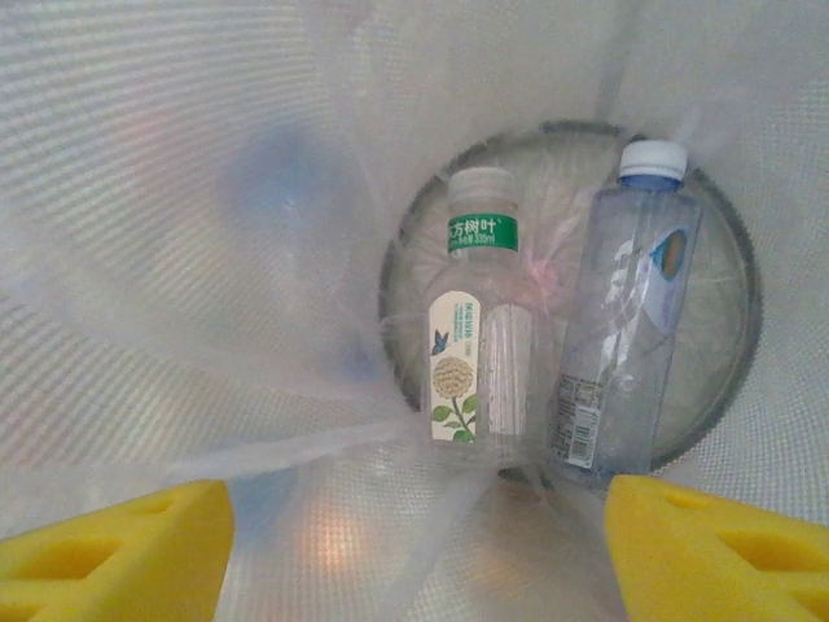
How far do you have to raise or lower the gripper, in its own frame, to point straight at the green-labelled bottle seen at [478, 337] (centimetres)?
Down by 5.5 cm
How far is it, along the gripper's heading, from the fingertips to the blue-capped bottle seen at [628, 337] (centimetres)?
About 15.9 cm
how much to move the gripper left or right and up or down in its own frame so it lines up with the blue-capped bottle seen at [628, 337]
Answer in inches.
Right by 4.3 in, then down by 2.1 in
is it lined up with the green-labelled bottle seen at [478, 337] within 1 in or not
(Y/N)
N
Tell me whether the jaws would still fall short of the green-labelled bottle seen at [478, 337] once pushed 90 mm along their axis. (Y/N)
Y
